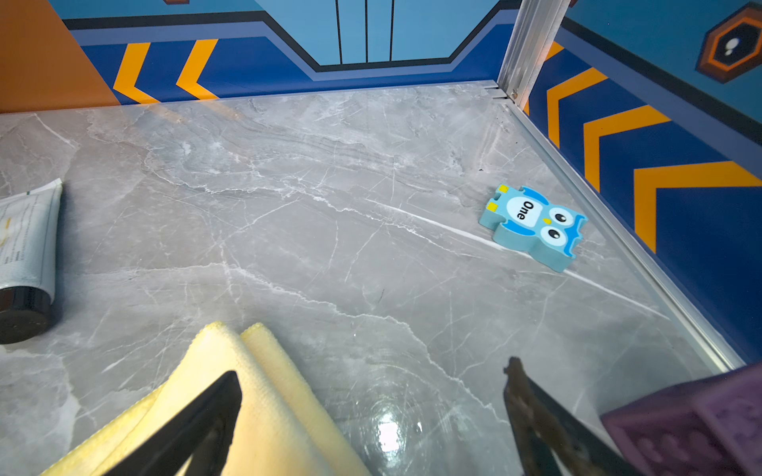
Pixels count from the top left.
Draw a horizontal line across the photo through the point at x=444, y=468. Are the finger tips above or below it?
Above.
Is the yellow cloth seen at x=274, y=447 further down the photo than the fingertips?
Yes.
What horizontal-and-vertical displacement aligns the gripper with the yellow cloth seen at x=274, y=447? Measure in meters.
Left by 0.044 m; down by 0.045 m.
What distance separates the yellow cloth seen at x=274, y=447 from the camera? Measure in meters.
0.119 m.
